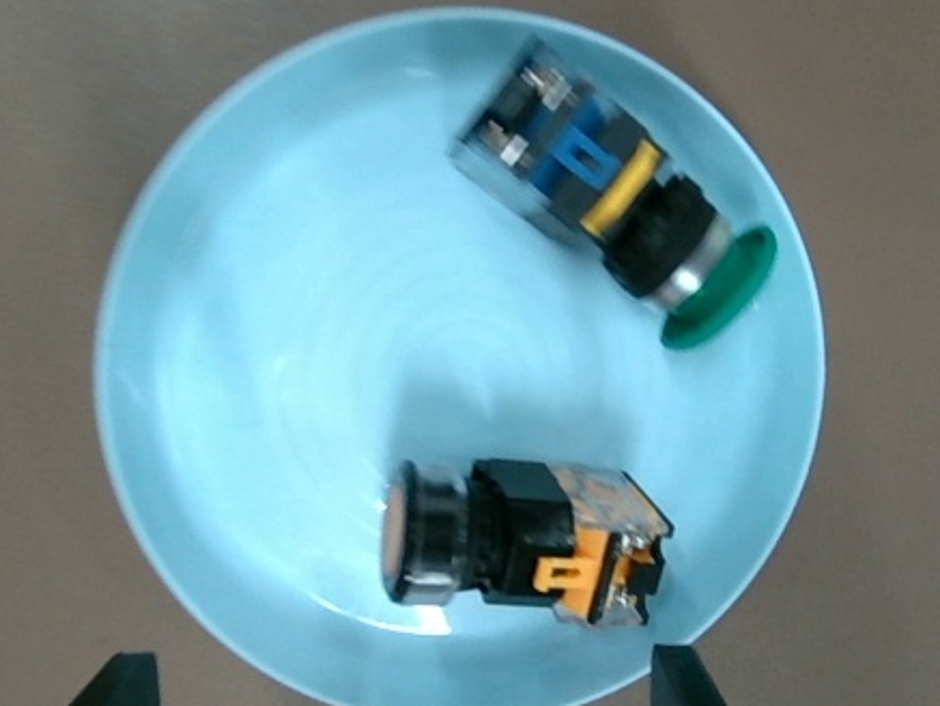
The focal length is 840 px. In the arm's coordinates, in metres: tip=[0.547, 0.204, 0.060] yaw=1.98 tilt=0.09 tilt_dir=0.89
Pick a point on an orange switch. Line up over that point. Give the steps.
Orange switch: at (510, 532)
Spot straight below the gripper: (412, 593)
Error right in the image ≈ 0.024 m
Error up in the image ≈ 0.013 m
Image right, in the arm's axes = (cos(yaw), sin(yaw)) = (cos(1.98), sin(1.98)) = (-0.398, 0.917)
Image up, in the arm's axes = (-sin(yaw), cos(yaw)) = (-0.917, -0.398)
Move = error right * image right + error up * image up = 0.024 * (-0.398, 0.917) + 0.013 * (-0.917, -0.398) = (-0.021, 0.017) m
New position = tip + move = (0.547, 0.204) + (-0.021, 0.017) = (0.526, 0.221) m
Distance to move = sqrt((-0.021)^2 + 0.017^2) = 0.027 m
Lined up already (within 0.02 m)? 0.027 >= 0.02, so no
